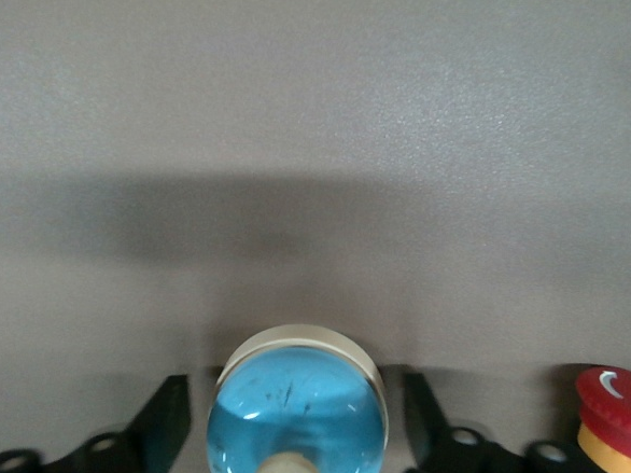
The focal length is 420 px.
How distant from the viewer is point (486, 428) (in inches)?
5.86

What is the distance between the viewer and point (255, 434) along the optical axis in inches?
4.62

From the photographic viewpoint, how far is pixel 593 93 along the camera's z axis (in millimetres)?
131

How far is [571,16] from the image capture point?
0.420 ft

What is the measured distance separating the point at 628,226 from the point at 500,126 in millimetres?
55

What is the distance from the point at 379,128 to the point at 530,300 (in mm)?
78

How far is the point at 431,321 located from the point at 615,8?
11.6 centimetres

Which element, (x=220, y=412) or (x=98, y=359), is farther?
(x=98, y=359)

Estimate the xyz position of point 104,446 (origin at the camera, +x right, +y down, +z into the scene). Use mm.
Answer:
(-54, 54, 107)

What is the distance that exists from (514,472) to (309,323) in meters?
0.075

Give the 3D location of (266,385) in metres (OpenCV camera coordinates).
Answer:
(-0.014, 0.043, 0.120)

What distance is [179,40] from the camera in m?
0.137

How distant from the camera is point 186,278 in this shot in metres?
0.149

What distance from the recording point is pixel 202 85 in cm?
13.9

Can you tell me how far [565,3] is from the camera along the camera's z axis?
0.128 m

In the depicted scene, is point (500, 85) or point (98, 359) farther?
point (98, 359)

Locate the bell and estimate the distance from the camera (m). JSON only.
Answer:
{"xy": [300, 406], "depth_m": 0.117}
